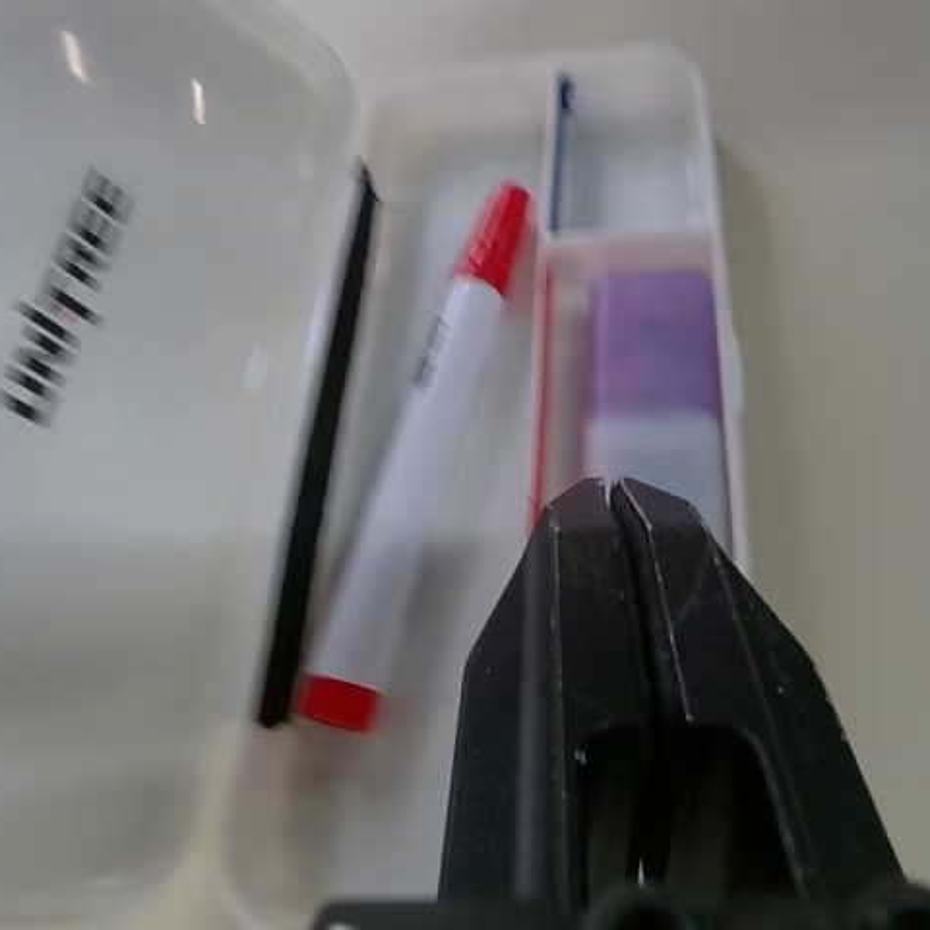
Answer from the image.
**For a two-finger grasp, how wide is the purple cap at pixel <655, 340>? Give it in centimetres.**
2.4

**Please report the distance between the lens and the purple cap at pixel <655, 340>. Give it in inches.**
5.9

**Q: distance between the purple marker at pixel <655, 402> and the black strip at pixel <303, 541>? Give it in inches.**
2.9

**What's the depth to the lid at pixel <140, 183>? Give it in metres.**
0.153

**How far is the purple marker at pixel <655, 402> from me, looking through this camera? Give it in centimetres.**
14.3

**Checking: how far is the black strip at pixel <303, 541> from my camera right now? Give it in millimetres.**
150

